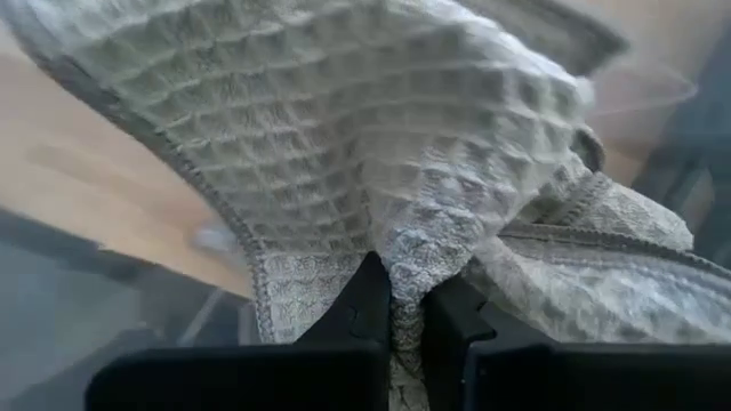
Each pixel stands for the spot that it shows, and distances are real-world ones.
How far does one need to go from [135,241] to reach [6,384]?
0.525ft

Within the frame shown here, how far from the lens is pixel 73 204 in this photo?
0.764 ft

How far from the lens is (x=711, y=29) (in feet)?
0.69

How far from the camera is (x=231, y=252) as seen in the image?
24.2 cm

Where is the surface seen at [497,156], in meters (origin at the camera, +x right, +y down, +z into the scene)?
(0.030, -0.012, 0.088)

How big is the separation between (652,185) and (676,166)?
1.7 centimetres

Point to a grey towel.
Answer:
(377, 137)

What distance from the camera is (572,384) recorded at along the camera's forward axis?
0.04 m

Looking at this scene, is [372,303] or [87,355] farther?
[87,355]

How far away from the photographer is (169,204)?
234 millimetres

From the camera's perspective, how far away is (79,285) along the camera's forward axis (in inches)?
9.76

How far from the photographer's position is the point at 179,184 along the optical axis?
23.0 cm

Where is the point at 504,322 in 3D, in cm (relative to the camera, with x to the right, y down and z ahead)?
(2.4, 2.1, 6.6)

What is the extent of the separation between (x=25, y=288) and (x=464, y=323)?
313 millimetres

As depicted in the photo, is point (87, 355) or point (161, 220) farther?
point (87, 355)

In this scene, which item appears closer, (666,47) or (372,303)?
(372,303)

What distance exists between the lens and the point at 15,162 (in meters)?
0.23

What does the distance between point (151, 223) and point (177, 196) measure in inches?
1.02
